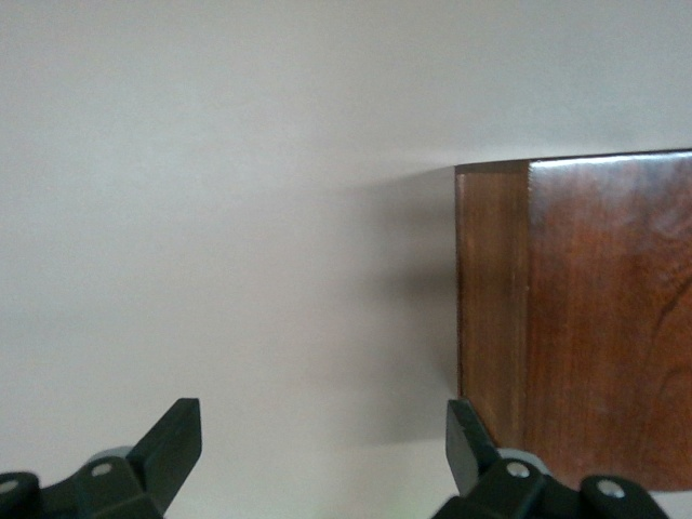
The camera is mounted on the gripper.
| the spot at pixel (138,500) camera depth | 8.9 centimetres. |
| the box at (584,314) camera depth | 38.6 centimetres. |
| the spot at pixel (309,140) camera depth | 54.9 centimetres. |
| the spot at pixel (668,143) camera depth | 56.9 centimetres. |
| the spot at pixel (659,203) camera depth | 36.9 centimetres. |
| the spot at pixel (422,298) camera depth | 59.7 centimetres. |
